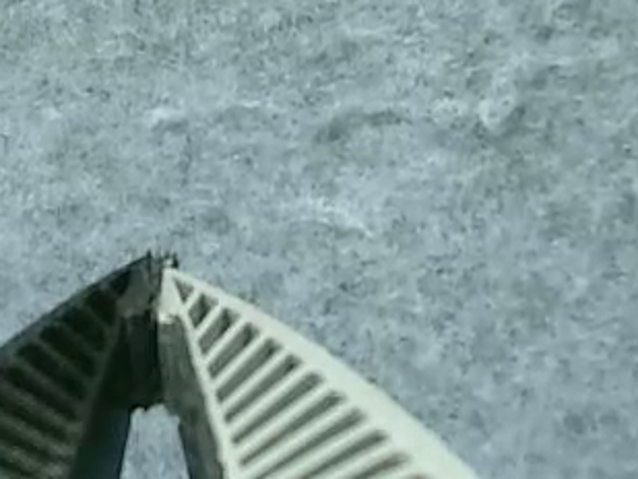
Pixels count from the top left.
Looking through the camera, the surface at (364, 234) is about 156 mm away.
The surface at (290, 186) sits 157 mm from the camera.
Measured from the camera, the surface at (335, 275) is 156 mm away.
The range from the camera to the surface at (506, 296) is 154 mm.
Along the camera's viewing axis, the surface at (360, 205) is 156 mm out.
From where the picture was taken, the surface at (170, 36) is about 161 mm away.
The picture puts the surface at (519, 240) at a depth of 154 mm.
